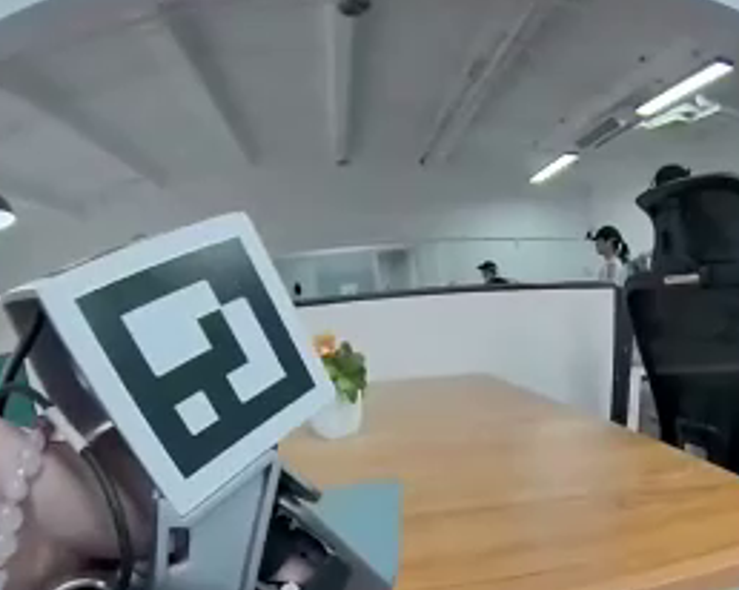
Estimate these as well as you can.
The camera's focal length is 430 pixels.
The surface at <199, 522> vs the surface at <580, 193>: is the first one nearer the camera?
yep

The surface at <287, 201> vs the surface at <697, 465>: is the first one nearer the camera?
nope

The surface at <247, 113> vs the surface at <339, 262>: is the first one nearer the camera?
yep

